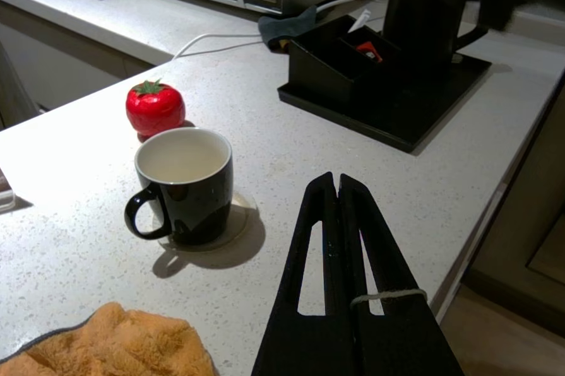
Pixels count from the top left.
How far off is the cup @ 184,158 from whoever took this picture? 40.7 centimeters
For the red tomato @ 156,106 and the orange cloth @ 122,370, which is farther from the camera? the red tomato
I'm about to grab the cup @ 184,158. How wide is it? 8.7 centimeters
